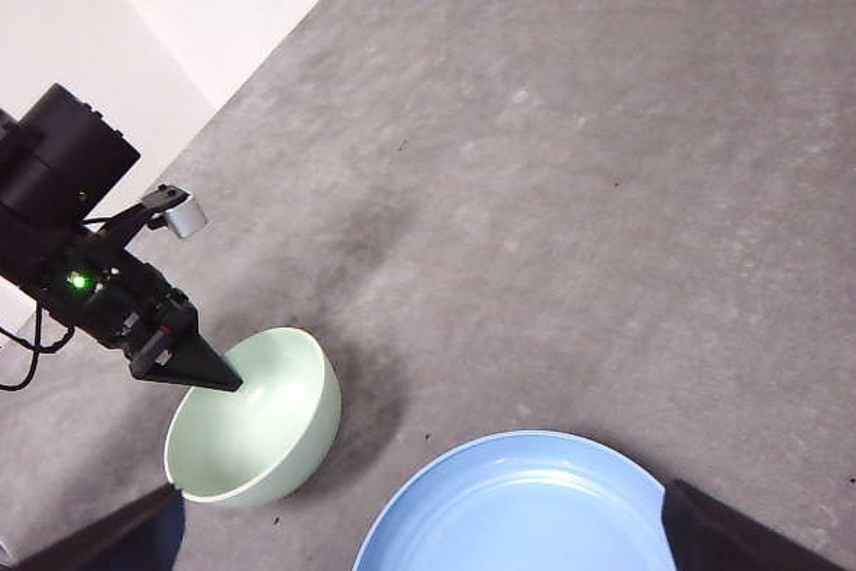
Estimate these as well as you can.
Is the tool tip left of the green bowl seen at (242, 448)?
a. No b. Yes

a. No

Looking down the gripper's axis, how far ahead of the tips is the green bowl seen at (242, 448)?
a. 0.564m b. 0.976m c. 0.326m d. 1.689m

c. 0.326m

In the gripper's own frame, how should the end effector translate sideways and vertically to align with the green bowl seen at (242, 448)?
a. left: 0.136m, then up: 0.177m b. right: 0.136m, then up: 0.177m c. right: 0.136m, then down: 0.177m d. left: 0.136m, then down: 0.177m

d. left: 0.136m, then down: 0.177m

